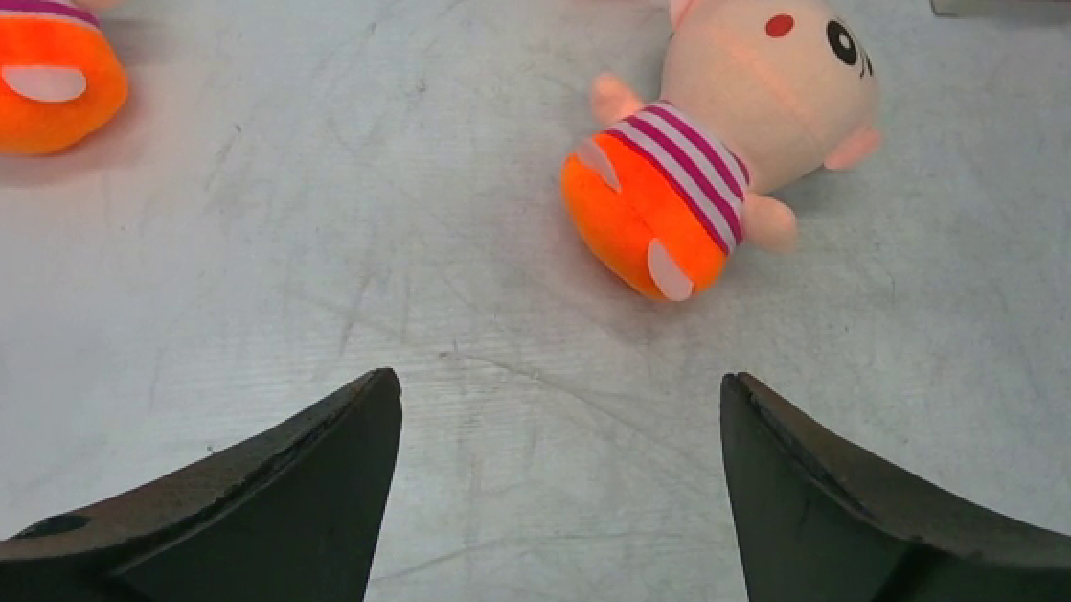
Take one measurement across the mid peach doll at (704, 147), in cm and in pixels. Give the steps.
Real size ≈ 15.4 cm
Opposite edges: (605, 263), (827, 6)
Apparent size = √((827 - 605)² + (263 - 6)²) = 340 px
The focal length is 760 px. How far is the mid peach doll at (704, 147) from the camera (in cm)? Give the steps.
Depth = focal length · real size / apparent size = 760 · 15.4 / 340 = 34.4 cm
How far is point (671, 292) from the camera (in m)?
0.331
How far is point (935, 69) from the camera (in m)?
0.455
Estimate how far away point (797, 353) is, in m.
0.397
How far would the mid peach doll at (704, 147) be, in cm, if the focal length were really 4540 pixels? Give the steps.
Depth = focal length · real size / apparent size = 4540 · 15.4 / 340 = 205.6 cm
